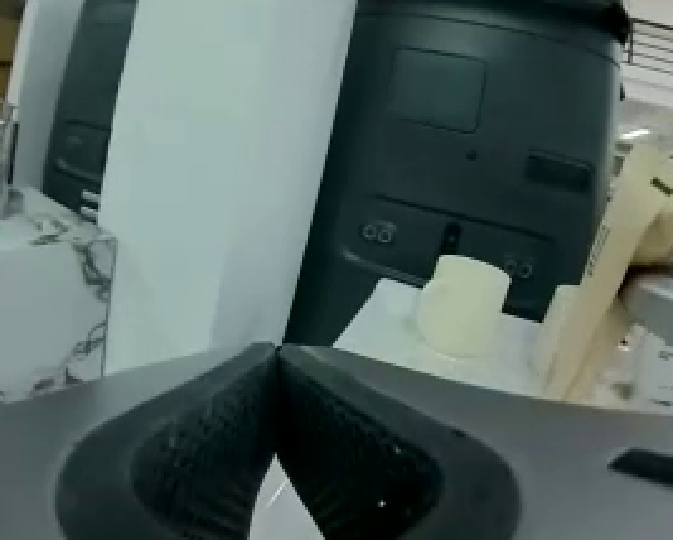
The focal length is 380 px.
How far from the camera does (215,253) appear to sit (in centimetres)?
39.3

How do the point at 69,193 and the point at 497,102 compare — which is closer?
the point at 497,102

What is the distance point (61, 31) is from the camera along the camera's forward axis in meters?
0.81

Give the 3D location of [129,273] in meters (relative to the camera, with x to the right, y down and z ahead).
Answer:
(-0.256, 0.015, 0.442)

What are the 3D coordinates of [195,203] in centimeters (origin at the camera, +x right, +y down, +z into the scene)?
(-15.1, -6.8, 38.8)

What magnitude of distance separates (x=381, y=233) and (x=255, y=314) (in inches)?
9.86

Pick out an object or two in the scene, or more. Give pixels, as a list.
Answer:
- packet [626, 258]

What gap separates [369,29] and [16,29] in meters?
1.47

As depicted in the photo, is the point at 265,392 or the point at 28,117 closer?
the point at 265,392

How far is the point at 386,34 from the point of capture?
56.3 centimetres

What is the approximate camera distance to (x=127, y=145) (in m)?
0.40

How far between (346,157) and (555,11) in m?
0.43

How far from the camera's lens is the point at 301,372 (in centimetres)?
10.5

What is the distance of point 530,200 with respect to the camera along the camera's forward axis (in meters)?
0.58

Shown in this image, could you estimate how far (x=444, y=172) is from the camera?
0.59 metres

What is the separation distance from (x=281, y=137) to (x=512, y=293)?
45.3cm

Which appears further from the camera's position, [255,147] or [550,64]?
[550,64]

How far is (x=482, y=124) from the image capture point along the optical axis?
56.6 centimetres
